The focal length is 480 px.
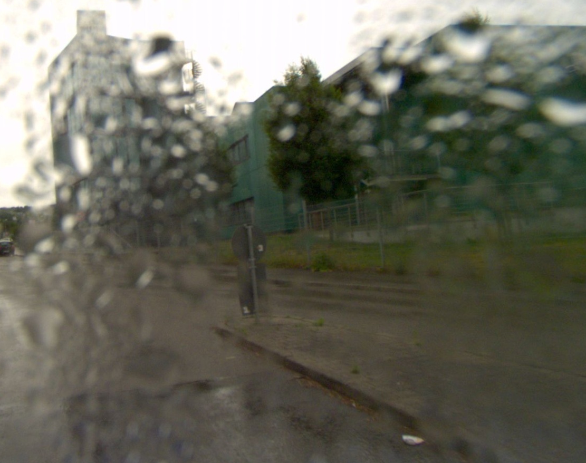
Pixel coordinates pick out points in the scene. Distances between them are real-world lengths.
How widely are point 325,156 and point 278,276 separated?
5.42 m

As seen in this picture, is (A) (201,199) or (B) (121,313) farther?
(A) (201,199)

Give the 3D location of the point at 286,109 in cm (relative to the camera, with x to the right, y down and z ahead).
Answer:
(-48, -451, 1852)

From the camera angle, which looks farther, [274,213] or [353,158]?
[274,213]

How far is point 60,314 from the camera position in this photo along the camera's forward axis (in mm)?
8914

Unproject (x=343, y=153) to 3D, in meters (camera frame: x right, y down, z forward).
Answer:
(1.50, -2.84, 18.86)

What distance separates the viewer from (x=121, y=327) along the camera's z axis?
25.4 feet

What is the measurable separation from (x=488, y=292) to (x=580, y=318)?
323cm

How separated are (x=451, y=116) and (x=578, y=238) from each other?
645cm

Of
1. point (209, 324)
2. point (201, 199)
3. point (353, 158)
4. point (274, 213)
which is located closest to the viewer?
point (209, 324)

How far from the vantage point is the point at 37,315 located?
8.68 m

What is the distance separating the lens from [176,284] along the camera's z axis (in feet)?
47.4

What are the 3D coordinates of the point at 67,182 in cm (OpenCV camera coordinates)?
(-2406, -530, 4699)

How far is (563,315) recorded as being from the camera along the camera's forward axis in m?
9.87

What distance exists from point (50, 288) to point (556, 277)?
13.1 meters

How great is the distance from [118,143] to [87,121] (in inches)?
150

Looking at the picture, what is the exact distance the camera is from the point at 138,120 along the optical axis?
47.2 metres

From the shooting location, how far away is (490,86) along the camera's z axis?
14163 mm

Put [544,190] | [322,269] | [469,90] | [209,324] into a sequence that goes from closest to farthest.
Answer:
[209,324] → [469,90] → [322,269] → [544,190]

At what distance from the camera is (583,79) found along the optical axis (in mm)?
20390

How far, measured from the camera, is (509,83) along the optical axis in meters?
14.3

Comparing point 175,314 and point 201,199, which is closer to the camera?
point 175,314

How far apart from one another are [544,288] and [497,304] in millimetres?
1677
